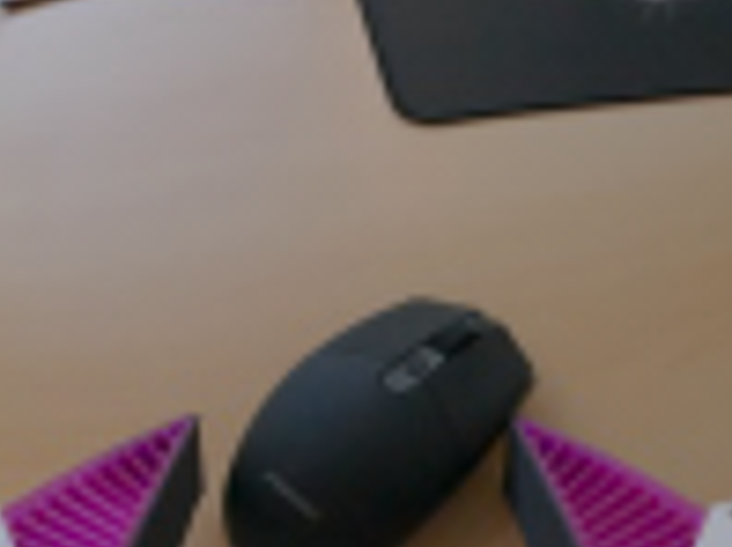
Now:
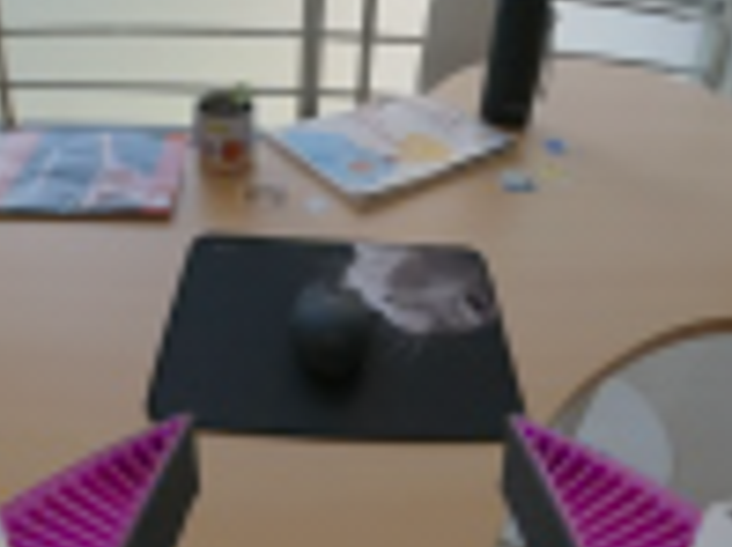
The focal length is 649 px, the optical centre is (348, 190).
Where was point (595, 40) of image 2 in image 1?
out of view
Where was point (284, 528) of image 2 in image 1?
[666, 202]
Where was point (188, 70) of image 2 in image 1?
out of view
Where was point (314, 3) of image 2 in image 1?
out of view
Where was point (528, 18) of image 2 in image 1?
out of view
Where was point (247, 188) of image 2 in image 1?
out of view
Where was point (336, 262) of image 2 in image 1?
out of view
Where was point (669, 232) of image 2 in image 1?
out of view
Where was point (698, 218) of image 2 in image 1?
out of view
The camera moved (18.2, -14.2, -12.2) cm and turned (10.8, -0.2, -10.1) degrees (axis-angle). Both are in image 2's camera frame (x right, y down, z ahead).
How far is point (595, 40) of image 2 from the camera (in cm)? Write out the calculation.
Match in image 1: out of view, so can't triangulate
Depth ≈ 221.6 cm
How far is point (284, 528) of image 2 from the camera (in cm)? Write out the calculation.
Match in image 1: (666, 202)
Lens distortion: too large to triangulate
Depth ≈ 38.6 cm
